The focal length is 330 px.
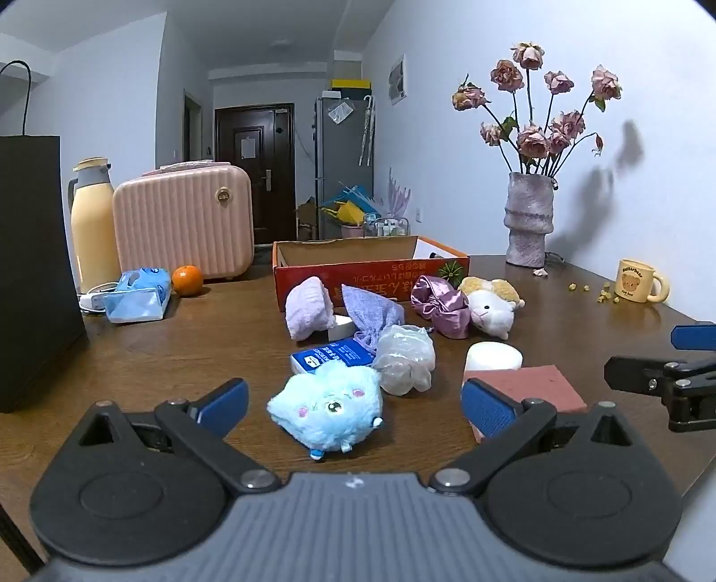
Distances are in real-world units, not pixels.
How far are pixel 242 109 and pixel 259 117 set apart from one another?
0.285m

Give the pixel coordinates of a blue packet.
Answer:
(330, 354)

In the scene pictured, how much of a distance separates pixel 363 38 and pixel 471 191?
2705mm

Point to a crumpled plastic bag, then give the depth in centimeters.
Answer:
(405,358), 28.7 centimeters

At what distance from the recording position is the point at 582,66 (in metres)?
0.633

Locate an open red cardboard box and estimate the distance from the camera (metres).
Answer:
(371,268), 0.517 metres

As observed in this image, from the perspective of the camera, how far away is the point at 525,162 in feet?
2.270

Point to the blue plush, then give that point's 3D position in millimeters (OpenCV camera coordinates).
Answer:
(329, 410), at (-20, 83, 241)

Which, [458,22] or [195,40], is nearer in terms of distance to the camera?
[458,22]

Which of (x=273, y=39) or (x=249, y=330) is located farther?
(x=273, y=39)

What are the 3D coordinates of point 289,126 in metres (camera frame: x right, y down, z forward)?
(-0.984, -2.539, 4.404)

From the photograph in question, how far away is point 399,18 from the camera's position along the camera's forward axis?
1.926 metres

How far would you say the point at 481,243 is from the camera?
1.418 meters

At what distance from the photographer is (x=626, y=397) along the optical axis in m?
0.269

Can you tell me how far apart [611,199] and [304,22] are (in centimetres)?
346.9

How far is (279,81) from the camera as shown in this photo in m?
4.059

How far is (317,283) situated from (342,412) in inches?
9.22

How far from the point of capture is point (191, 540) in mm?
38

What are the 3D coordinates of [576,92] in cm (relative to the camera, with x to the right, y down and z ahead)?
(66.2, -62.0, 69.9)

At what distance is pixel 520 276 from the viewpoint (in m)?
0.697

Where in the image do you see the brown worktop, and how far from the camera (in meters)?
[188, 344], 0.405 meters

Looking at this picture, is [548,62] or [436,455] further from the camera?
[548,62]
